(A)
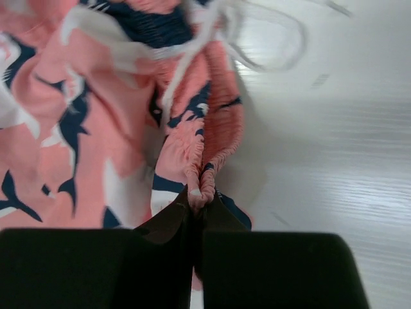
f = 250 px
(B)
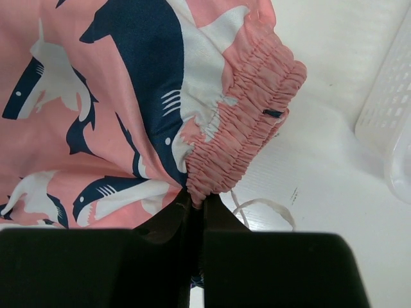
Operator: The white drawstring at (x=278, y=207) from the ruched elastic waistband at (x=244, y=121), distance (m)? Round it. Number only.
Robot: 0.20
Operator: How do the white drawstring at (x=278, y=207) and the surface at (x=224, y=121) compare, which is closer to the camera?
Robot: surface at (x=224, y=121)
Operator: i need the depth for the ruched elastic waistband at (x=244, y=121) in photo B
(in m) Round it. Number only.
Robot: 0.12
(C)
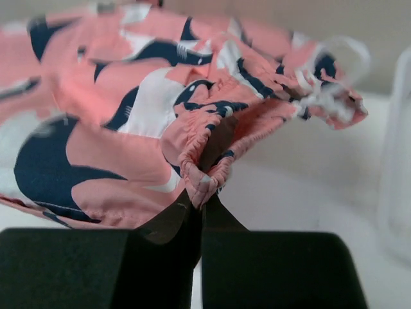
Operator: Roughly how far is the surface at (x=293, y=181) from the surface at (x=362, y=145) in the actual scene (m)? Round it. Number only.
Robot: 0.14
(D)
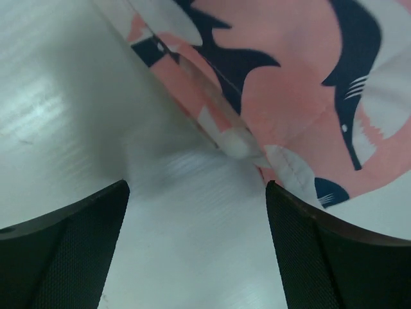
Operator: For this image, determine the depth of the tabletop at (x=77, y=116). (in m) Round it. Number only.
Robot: 0.13
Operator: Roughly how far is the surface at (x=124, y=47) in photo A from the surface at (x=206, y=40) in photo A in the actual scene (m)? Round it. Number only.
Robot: 0.05
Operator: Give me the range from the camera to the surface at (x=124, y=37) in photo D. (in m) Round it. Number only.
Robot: 0.12
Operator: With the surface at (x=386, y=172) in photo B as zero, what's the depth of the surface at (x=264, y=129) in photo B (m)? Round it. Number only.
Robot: -0.07
